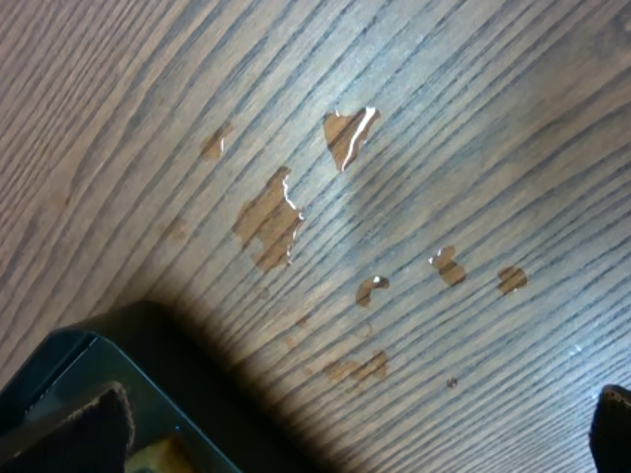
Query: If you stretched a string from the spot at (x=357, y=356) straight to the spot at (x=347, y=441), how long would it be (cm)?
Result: 4.8 centimetres
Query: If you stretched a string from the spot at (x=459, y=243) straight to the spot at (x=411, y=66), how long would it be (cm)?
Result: 7.2 centimetres
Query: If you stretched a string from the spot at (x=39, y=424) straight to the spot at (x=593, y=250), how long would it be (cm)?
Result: 18.2 centimetres
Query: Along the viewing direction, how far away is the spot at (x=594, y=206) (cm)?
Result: 17.3 centimetres
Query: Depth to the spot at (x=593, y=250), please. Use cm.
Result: 17.8 centimetres
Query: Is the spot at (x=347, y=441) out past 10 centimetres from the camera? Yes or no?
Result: yes
